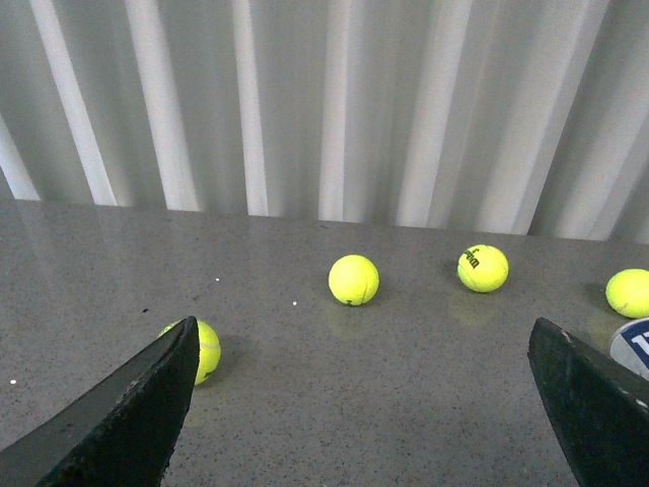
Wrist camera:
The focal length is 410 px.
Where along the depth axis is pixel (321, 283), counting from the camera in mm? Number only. 588
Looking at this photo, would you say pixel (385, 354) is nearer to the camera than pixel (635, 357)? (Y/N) N.
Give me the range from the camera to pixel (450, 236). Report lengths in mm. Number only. 740
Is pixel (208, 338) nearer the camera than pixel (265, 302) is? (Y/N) Y.
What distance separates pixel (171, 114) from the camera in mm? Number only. 675
